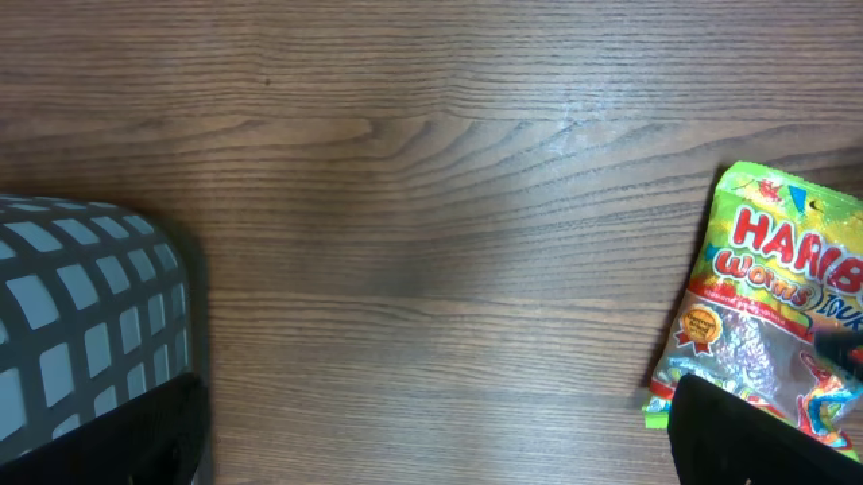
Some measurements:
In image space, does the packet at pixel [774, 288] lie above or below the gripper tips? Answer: Above.
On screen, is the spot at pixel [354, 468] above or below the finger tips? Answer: Below.
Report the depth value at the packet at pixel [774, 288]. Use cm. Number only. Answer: 26.8
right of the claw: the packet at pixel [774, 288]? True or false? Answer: True.
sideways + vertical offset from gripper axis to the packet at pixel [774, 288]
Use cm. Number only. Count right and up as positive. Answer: (21.1, -7.0)
